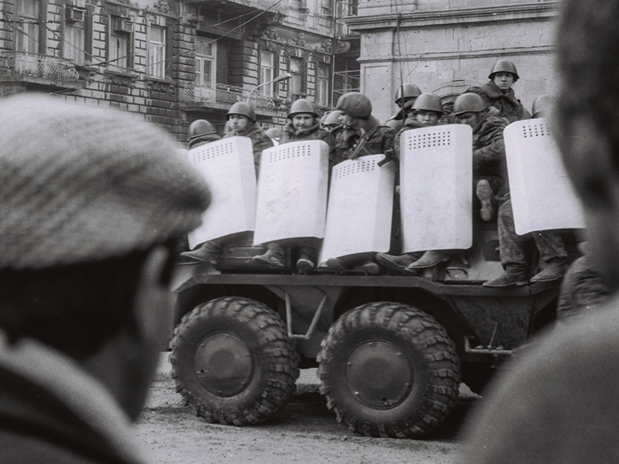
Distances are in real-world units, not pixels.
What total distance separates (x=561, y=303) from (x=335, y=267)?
21.1 feet

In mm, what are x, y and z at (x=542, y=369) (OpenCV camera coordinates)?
(139, 82, 696)

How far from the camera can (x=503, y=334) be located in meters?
8.25

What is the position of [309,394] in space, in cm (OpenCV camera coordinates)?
(0, 152, 1089)

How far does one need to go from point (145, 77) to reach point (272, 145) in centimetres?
1598

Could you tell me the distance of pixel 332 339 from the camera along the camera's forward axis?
8368 mm

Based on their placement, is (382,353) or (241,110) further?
(241,110)

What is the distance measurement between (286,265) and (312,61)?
1226 inches

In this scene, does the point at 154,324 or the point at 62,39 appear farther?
the point at 62,39

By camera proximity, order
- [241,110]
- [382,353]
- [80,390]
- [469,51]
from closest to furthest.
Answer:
[80,390], [382,353], [241,110], [469,51]

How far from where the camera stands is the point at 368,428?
8.30 m

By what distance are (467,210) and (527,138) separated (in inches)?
25.8

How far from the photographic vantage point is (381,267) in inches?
338

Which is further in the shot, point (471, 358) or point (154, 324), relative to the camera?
point (471, 358)

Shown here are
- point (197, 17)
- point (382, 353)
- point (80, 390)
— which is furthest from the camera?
point (197, 17)

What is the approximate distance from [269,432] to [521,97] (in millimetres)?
12195

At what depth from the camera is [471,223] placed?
8.25 m

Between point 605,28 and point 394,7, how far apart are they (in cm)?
2206

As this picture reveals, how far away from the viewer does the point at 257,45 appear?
36.8 m

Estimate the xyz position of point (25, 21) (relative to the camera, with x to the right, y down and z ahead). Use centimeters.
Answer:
(-595, -441, 2435)

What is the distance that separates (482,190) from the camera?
8.25 meters

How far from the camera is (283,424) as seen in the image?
9.07 meters

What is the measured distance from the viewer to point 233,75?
36.1m
